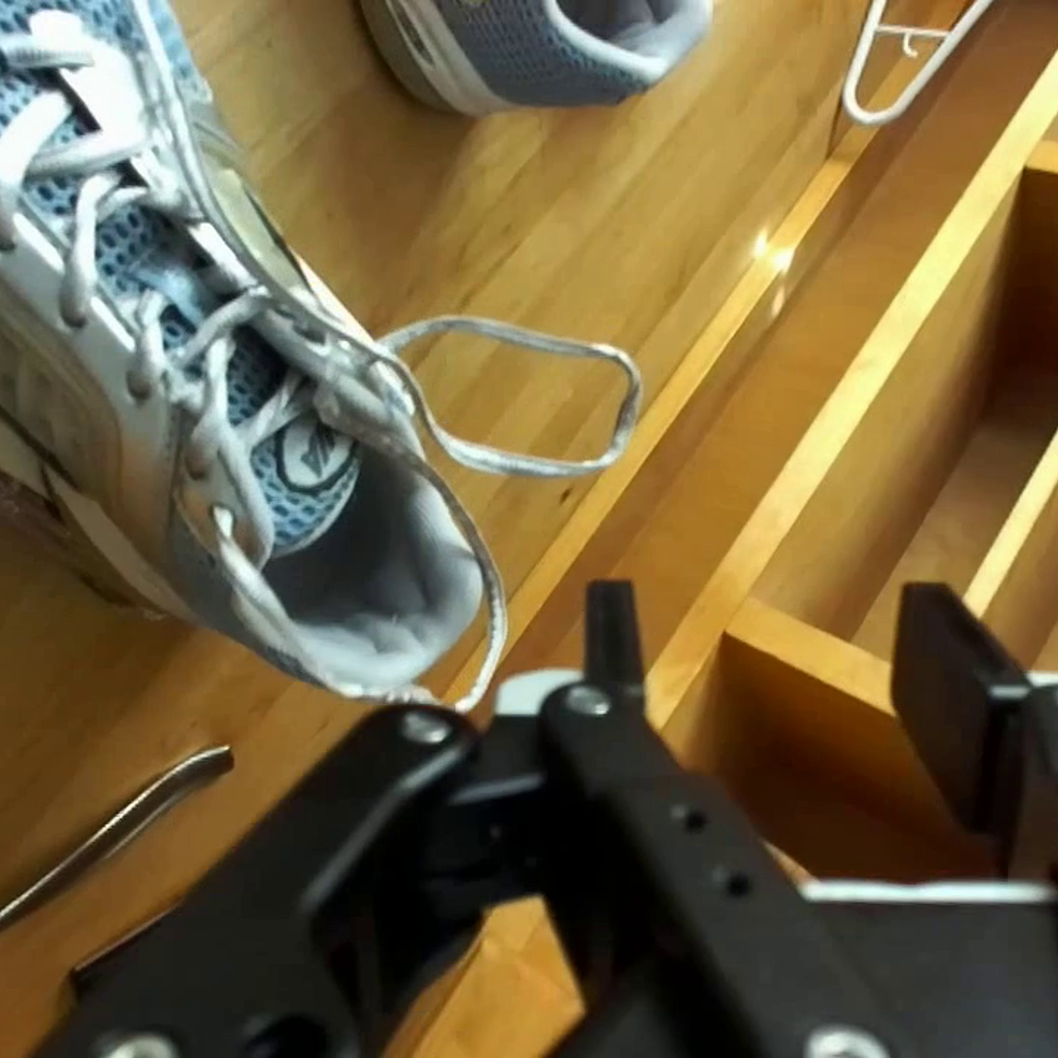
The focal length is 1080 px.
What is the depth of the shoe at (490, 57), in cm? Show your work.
Physical size ≈ 10.7 cm
Endpoints: (384, 57), (684, 57)
Size in the image = 684 - 384 = 300 px
Distance = focal length × physical size / size in the image = 1080 × 10.7 / 300 = 38.5 cm
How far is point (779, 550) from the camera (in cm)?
43.9
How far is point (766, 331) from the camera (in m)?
0.67
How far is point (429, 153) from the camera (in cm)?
43.2
